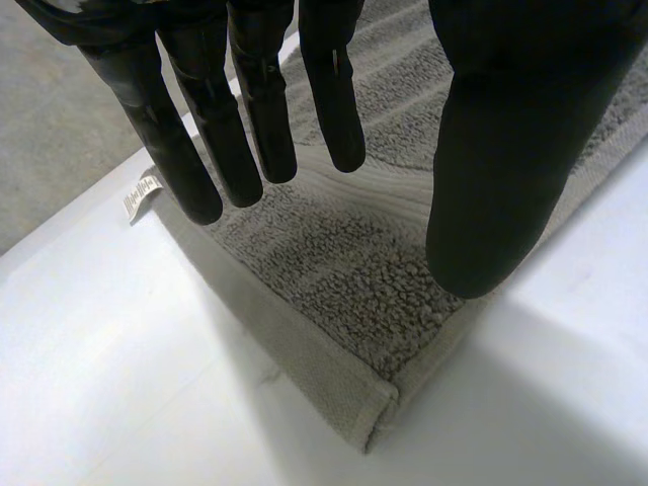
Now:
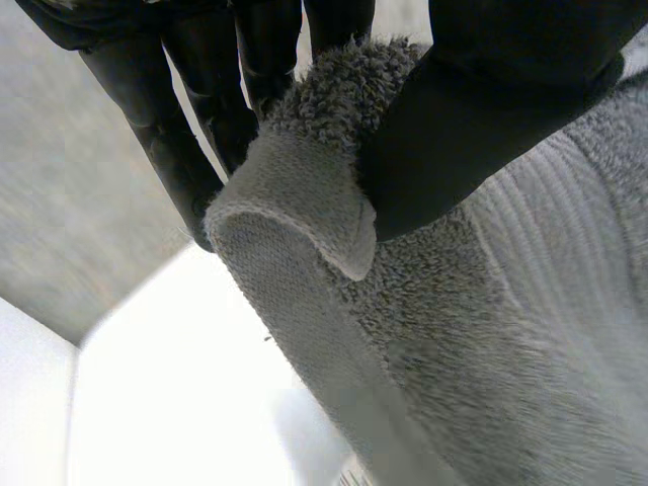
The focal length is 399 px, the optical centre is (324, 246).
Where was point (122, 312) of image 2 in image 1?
[32, 236]
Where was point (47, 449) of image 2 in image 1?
out of view
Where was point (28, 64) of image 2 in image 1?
out of view
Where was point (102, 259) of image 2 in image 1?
[9, 179]
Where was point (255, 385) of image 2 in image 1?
[123, 264]
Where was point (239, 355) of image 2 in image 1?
[119, 245]
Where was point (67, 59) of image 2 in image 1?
out of view
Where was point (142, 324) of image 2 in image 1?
[45, 241]
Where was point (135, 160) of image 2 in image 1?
[42, 69]
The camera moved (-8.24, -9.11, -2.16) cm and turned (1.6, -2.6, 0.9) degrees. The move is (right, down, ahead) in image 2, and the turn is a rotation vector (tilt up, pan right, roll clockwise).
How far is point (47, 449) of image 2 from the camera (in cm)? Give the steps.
Match in image 1: out of view, so can't triangulate
Depth by eye: about 40.3 cm
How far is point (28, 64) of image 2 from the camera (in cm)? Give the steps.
Match in image 1: out of view, so can't triangulate
Depth by eye: about 48.5 cm
